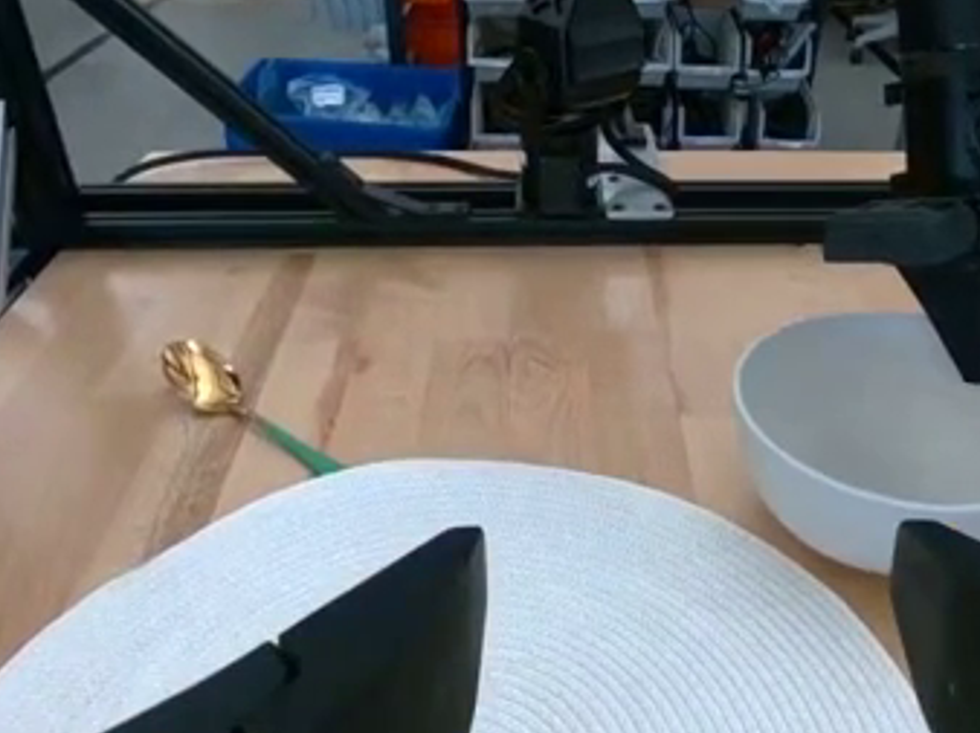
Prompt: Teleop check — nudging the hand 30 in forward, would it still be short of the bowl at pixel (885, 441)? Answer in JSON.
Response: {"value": false}

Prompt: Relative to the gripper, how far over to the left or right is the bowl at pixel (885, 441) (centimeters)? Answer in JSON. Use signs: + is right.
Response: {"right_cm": 13.3}

